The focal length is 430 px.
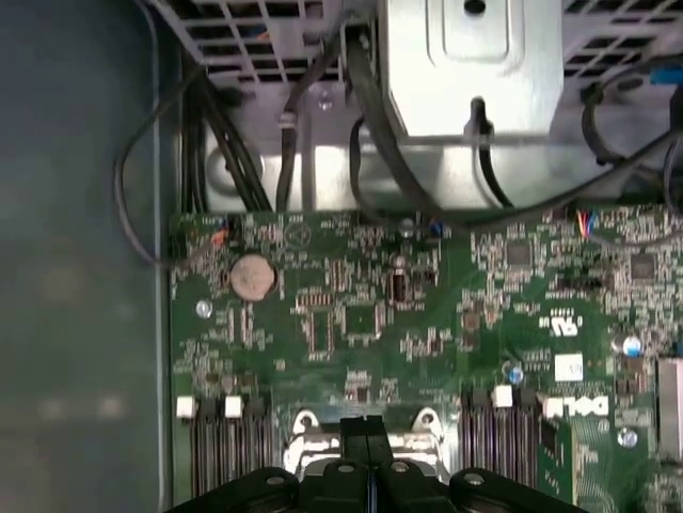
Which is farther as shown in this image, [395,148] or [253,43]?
[253,43]

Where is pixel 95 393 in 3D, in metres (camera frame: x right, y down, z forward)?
(-0.082, 0.044, 0.140)

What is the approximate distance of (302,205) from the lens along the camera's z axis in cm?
21.1

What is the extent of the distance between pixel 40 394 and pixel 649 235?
0.246 meters

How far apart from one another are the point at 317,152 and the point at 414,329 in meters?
0.098

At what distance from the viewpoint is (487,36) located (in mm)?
115

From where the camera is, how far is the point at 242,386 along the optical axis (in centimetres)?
19.5

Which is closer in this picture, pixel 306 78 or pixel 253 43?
pixel 253 43

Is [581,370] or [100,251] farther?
[581,370]

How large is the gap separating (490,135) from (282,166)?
0.383 feet

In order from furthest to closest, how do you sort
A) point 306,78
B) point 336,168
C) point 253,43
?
point 336,168, point 306,78, point 253,43

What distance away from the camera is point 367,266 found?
196 millimetres

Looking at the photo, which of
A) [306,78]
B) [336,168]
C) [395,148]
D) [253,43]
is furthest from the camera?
[336,168]

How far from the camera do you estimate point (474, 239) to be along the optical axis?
0.196 m

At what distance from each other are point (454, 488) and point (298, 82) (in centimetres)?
17.9

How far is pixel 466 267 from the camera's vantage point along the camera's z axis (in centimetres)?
19.6

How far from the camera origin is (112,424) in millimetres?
150

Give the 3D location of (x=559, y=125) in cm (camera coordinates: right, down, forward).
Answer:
(11.0, -6.7, 21.0)

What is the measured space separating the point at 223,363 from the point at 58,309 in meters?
0.085

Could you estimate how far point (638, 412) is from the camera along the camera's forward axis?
0.638 ft

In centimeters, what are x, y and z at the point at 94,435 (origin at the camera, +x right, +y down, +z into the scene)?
(-8.1, 5.8, 13.9)

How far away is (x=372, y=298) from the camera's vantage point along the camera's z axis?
196 mm

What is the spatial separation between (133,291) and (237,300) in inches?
1.77
